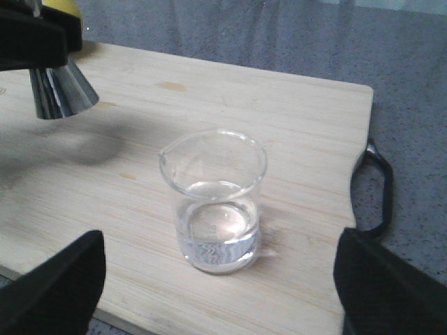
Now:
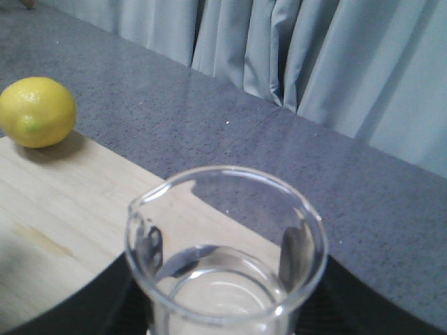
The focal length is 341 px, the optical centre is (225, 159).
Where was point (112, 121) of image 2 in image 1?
[113, 34]
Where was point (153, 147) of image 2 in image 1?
[155, 44]
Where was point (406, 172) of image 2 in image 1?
[392, 16]
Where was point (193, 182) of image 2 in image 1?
moved
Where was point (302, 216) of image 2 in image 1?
moved
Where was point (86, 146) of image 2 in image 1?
[99, 46]
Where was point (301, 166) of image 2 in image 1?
[292, 31]
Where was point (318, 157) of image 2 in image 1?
[307, 22]
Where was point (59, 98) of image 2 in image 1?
out of view
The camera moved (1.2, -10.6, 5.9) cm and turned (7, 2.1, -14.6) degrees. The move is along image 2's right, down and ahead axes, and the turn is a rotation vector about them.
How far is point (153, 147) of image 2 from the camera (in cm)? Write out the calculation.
Match in image 1: (155, 44)
Lens distortion: small
With the camera's turn undone = (155, 44) rotated by (-7, -2.1, 14.6) degrees = (170, 73)
Parallax in y = 73 - 147 = -74 px
Pixels from centre = 73 - 159 = -86 px
Depth = (focal length * move down - pixels from centre * move ahead) / parallax = (341 * (-10.6) - (-86) * 5.9) / (-74) = (-3614.6 - (-507.4)) / (-74) = -3107.2 / (-74) = 42.0 cm
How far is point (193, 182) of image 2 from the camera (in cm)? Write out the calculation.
Match in image 1: it moved, so can't triangulate
Estimated depth ≈ 10.5 cm
